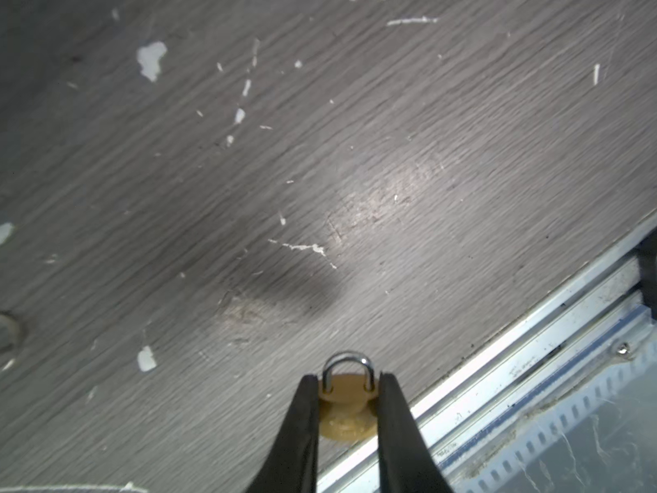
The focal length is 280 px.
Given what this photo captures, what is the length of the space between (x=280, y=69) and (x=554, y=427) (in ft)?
0.938

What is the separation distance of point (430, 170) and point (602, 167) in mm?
105

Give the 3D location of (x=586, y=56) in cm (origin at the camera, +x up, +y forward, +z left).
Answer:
(8.2, 11.5, -11.8)

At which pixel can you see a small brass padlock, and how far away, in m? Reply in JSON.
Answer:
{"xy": [344, 420], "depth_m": 0.077}

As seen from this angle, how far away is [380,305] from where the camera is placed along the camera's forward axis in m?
0.137

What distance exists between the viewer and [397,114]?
4.25 inches

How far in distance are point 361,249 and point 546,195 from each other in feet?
0.339

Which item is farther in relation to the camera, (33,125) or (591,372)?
(591,372)

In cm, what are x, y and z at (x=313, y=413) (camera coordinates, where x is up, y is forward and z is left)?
(-4.1, 7.6, 0.4)

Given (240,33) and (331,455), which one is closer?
(331,455)

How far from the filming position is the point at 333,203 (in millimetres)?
115

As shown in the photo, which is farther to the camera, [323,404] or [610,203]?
[610,203]

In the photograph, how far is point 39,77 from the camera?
0.279ft

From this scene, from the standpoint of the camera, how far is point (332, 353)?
141 mm

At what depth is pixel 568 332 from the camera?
175 mm

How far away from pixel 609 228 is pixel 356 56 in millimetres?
177

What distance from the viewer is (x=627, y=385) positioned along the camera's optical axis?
208 millimetres

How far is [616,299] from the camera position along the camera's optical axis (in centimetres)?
17.5
